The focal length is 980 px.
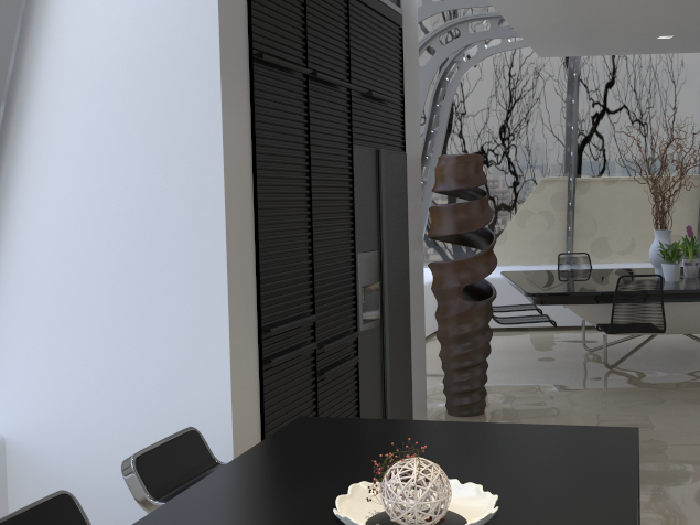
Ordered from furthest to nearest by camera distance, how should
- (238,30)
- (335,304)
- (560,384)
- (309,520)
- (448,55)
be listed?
(448,55) → (560,384) → (335,304) → (238,30) → (309,520)

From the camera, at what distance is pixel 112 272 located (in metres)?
3.70

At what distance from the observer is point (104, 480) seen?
3.77 metres

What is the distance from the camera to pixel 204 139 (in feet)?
11.6

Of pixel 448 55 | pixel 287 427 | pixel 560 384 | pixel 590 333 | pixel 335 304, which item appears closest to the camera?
pixel 287 427

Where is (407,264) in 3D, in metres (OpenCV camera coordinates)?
(0.35, 0.01, 5.86)

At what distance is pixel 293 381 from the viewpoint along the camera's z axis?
4.14 m

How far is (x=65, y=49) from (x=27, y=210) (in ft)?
2.07

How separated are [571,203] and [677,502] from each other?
6.64 metres

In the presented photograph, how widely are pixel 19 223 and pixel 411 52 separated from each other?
9.98 feet

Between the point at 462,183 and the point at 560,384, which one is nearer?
the point at 462,183

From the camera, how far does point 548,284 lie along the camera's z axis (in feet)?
27.8

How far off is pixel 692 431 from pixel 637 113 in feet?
18.3

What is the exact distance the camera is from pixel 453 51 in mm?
9317

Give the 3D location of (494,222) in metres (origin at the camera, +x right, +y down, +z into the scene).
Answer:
(1.70, -0.47, 11.42)

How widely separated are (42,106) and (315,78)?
1.25 metres

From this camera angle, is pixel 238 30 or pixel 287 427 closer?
pixel 287 427

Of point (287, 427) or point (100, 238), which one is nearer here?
point (287, 427)

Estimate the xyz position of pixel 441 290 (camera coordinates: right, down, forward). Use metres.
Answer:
(0.63, 0.19, 6.73)

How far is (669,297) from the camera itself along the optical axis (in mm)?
7710

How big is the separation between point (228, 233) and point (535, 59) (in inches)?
306

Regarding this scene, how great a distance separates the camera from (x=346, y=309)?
4834 millimetres

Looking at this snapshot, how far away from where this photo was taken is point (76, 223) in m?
3.73
